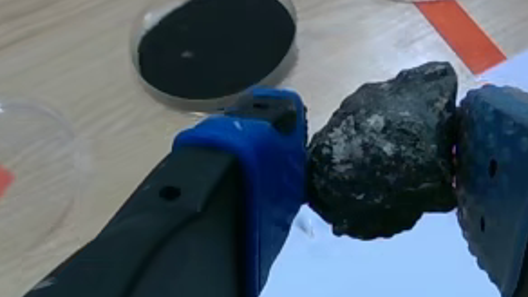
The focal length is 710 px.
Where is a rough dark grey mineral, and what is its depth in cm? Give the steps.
Location: (380, 154)
Edges: (382, 82), (382, 236)
Apparent span = 236 - 82 = 154 px
Actual span ≈ 2.9 cm
Distance from the camera = focal length · actual span / apparent span = 710 · 2.9 / 154 = 13.4 cm
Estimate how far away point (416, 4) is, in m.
0.380
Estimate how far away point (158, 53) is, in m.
0.373
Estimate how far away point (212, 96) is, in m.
0.352
